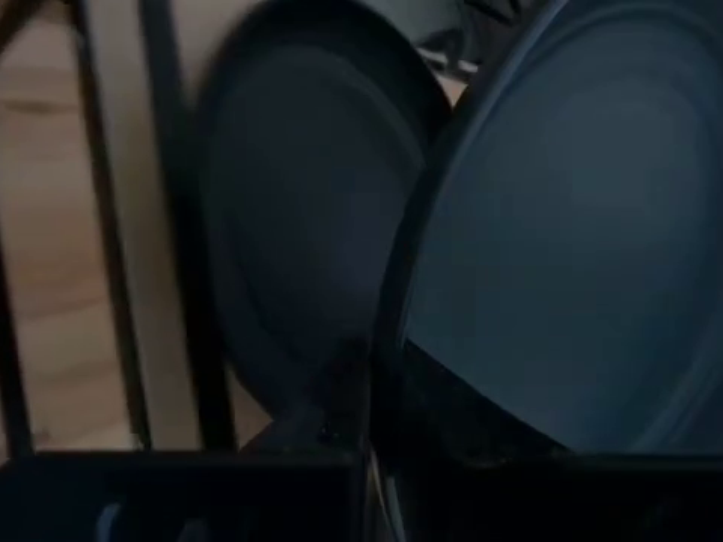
Between the surface at [481, 344] and the surface at [98, 389], how far is it? Roughly is fine.
Answer: The estimated distance from the surface at [481, 344] to the surface at [98, 389] is 24 centimeters.
From the viewpoint of this shot, is the surface at [98, 389] under 37 centimeters away? Reply YES or NO.
Answer: YES.
Tell me how far it is between the surface at [473, 371] and the surface at [45, 416]. Roughly is fine.
Answer: The Euclidean distance from the surface at [473, 371] to the surface at [45, 416] measures 24 centimeters.
